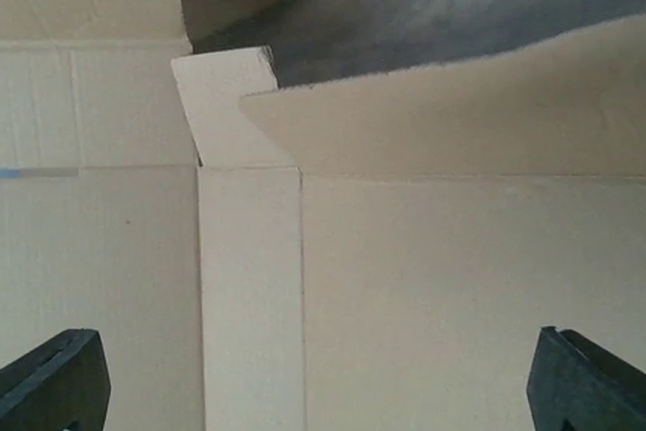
Question: Is the box at (320, 301) less than 8.9 centimeters from where the fingers end? Answer yes or no.
Answer: No.

